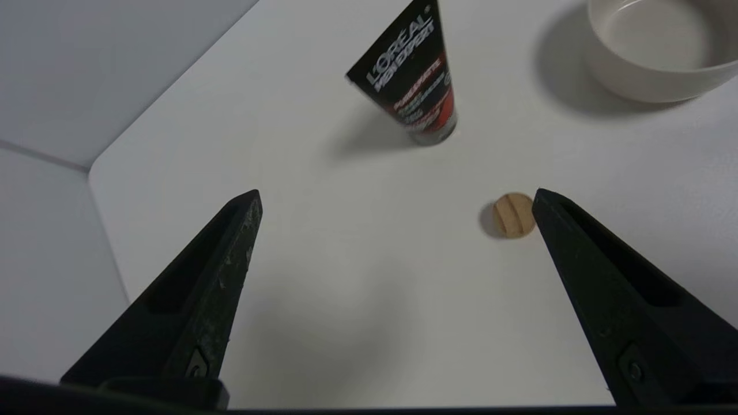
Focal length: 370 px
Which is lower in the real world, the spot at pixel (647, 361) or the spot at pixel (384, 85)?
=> spot at pixel (384, 85)
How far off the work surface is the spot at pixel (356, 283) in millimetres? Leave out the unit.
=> 0
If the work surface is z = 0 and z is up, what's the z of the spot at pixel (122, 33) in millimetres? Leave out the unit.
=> 78
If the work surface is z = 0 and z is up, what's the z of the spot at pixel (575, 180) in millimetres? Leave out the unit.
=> 0
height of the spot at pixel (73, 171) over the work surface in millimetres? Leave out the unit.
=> 19
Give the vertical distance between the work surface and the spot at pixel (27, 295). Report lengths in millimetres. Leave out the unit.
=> 97
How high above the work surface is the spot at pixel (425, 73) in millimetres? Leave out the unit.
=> 84
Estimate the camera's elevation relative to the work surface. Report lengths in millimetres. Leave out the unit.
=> 309
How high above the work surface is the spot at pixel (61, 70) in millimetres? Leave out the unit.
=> 97
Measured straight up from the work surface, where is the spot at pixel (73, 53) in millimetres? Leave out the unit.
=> 99
